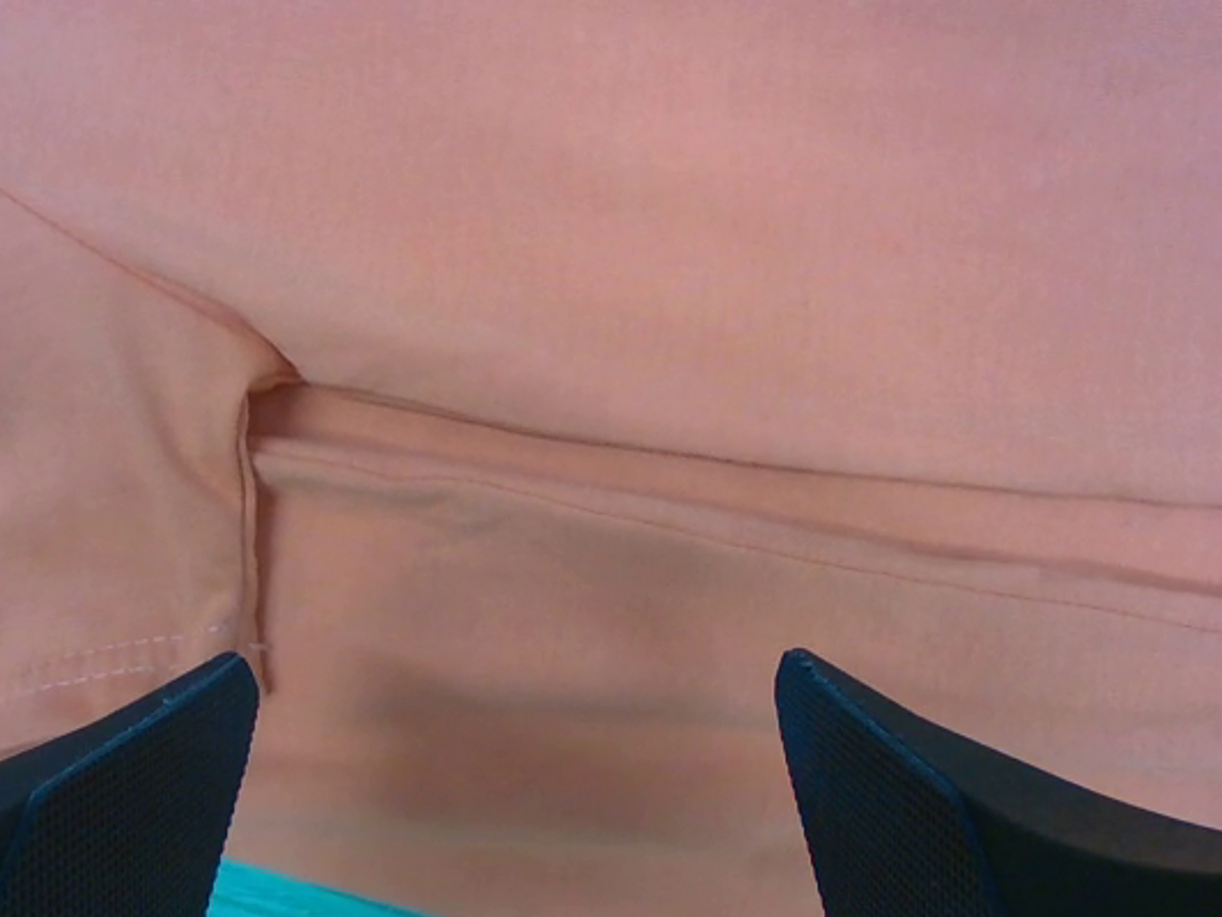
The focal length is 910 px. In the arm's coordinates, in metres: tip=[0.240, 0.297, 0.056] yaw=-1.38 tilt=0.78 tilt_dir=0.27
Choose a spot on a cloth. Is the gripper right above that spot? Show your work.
Cloth: at (664, 345)
Where the gripper would land: (532, 633)
Gap right in the image ≈ 0.027 m
Gap up in the image ≈ 0.058 m
Image right, in the arm's axes = (cos(yaw), sin(yaw)) = (cos(-1.38), sin(-1.38)) = (0.190, -0.982)
Image up, in the arm's axes = (-sin(yaw), cos(yaw)) = (0.982, 0.190)
Move = gap right × image right + gap up × image up = 0.027 × (0.190, -0.982) + 0.058 × (0.982, 0.190) = (0.062, -0.015) m
Target = tip + move = (0.240, 0.297) + (0.062, -0.015) = (0.302, 0.282) m
Length of the move = √(0.062² + (-0.015)²) = 0.064 m
Lined up (within 0.02 m)? 0.064 ≥ 0.02, so no
